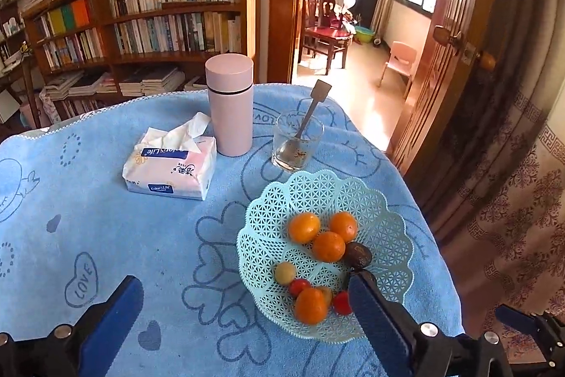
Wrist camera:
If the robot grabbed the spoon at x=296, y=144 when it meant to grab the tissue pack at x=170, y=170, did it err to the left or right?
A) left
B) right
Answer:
B)
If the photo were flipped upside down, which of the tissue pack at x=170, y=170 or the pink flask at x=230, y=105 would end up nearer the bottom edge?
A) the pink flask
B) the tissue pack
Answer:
A)
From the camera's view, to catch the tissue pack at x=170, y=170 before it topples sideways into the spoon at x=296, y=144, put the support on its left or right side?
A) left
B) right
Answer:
B)
